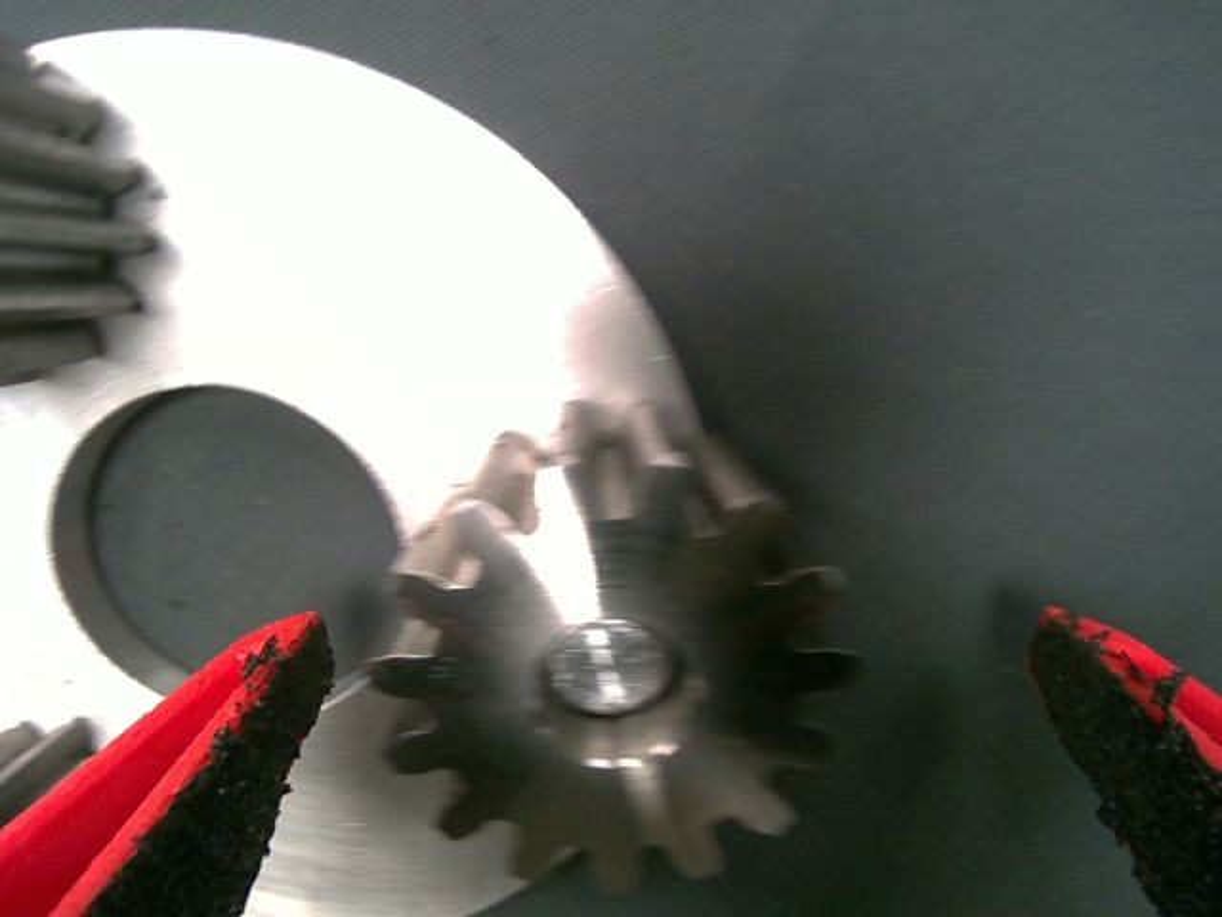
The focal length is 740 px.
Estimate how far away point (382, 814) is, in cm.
11.6
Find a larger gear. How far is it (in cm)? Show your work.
Location: (613, 679)
Opposite edges: (415, 548), (810, 765)
Size in pixels = √((810 - 415)² + (765 - 548)²) = 451 px
True size ≈ 5.0 cm
Distance from the camera = focal length · true size / size in pixels = 740 · 5.0 / 451 = 8.2 cm
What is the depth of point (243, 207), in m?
0.092
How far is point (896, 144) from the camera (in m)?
0.099
